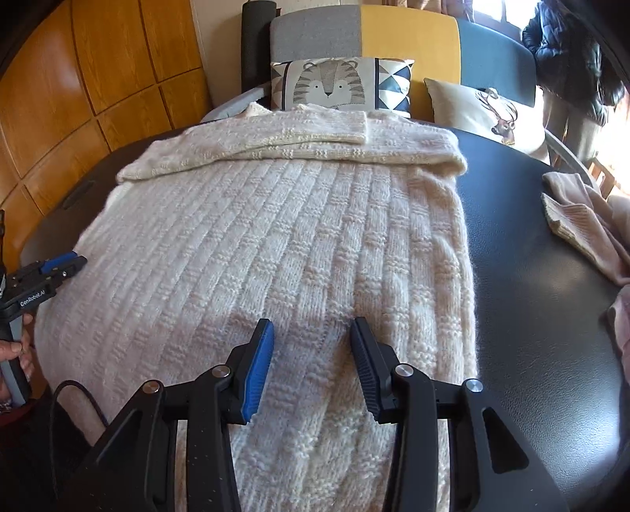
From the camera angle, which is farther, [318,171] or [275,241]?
[318,171]

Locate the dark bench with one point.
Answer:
(532, 276)

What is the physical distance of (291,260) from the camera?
0.157m

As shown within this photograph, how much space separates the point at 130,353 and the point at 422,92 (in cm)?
98.6

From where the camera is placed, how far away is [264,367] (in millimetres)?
100

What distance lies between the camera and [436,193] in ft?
0.592

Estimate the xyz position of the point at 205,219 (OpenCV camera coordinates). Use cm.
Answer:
(-9.3, -3.7, 19.7)

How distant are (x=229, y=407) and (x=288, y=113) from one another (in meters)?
0.338

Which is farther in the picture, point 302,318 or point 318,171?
point 318,171

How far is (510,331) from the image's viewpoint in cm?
12.3

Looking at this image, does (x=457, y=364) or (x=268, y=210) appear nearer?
(x=457, y=364)

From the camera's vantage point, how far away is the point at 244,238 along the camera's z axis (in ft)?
0.579

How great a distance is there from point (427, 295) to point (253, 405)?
0.107m

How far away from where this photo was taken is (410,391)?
6.3 cm

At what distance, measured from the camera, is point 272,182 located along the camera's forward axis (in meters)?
0.215

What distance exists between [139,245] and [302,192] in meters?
0.166

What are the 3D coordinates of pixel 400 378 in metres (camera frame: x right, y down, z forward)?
(0.030, 0.039, 0.071)

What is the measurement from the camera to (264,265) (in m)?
0.157
